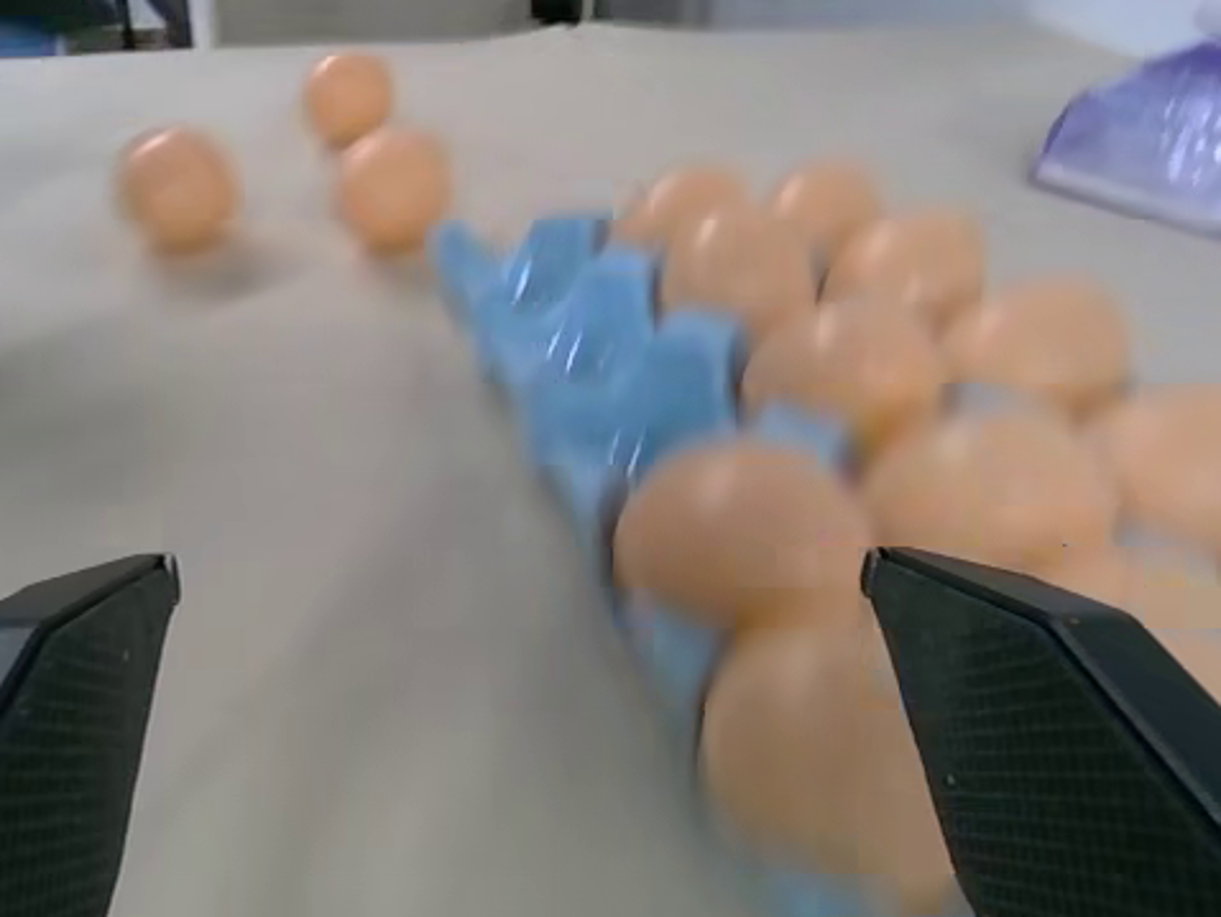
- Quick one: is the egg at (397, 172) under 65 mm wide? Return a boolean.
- True
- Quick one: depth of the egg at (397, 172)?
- 35.7 cm
